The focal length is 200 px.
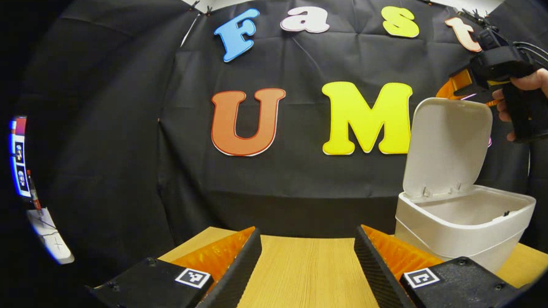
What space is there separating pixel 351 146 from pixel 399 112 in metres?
0.23

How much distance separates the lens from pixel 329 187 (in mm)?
595

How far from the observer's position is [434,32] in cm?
49.9

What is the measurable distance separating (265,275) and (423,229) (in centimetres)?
38.1

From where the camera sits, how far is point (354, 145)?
613 millimetres

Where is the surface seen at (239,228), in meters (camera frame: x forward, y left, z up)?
(0.665, 0.135, -0.305)

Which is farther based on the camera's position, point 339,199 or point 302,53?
point 302,53

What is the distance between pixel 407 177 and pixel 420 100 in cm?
50.9

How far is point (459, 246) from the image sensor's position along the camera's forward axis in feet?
0.36

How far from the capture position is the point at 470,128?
21.9 cm

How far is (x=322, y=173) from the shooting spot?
609 millimetres

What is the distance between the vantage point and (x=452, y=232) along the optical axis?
0.12 metres

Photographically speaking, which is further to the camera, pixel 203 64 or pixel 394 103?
pixel 203 64

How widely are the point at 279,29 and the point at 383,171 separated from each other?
769 millimetres

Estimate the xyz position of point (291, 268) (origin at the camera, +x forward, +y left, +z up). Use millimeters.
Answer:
(422, -28, -331)

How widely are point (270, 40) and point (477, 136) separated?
796 millimetres

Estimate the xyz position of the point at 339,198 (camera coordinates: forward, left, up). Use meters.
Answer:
(0.575, -0.201, -0.161)

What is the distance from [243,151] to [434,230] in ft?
1.98

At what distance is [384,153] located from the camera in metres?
0.59

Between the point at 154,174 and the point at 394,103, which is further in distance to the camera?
the point at 154,174

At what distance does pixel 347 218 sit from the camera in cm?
57.0
